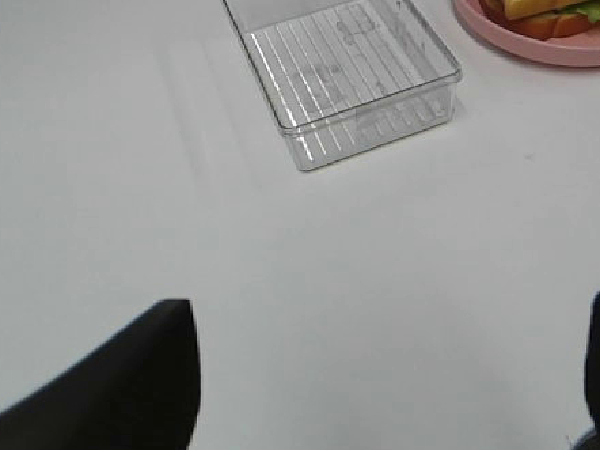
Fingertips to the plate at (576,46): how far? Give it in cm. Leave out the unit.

42.5

